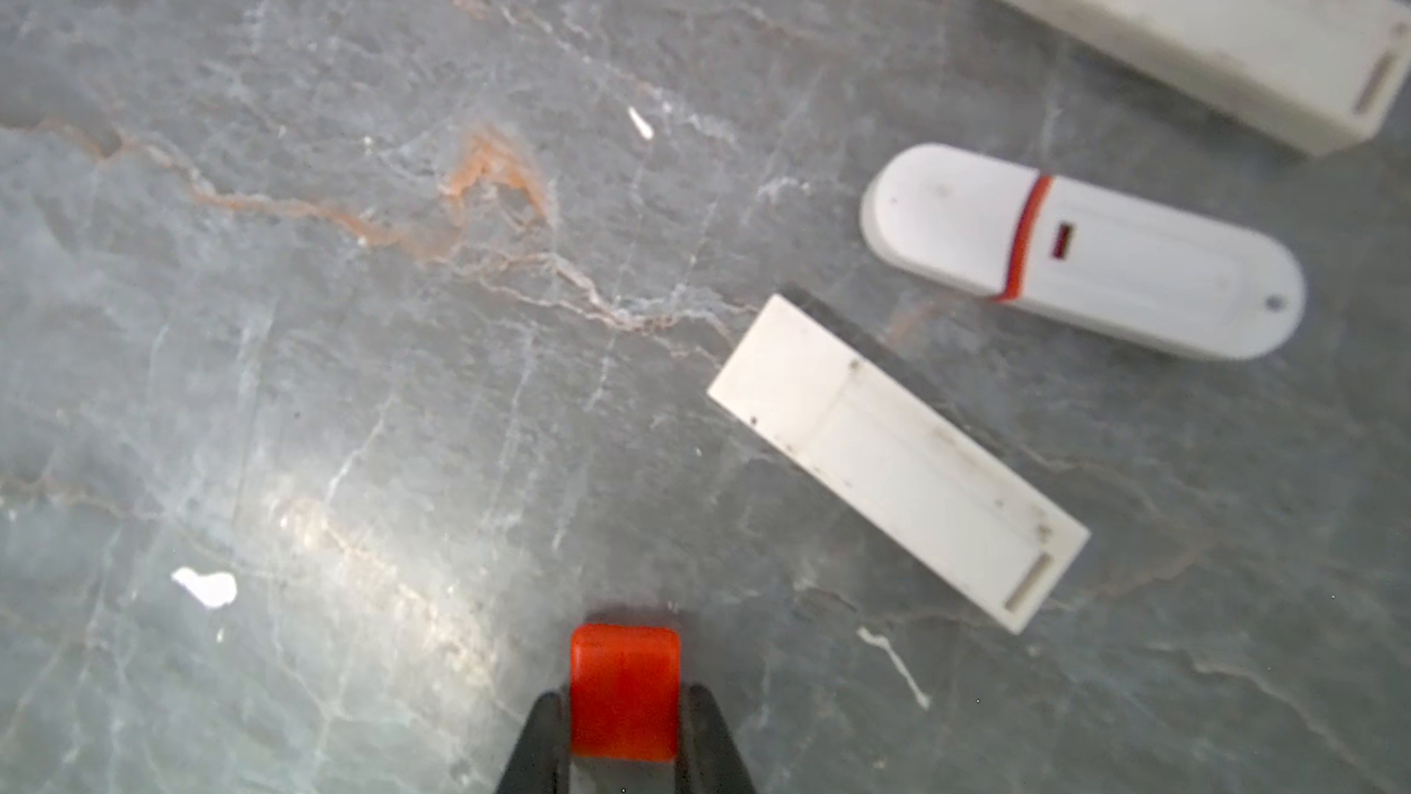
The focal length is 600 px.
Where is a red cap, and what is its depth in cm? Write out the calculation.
Pixel: (624, 688)
Opposite edges: (570, 690), (678, 694)
Size in pixels = √((678 − 570)² + (694 − 690)²) = 108 px
Actual size ≈ 1.7 cm
Depth = focal length × actual size ÷ size in pixels = 600 × 1.7 ÷ 108 = 9.4 cm
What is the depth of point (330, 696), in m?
0.103
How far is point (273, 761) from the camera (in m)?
0.104
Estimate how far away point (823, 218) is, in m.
0.097
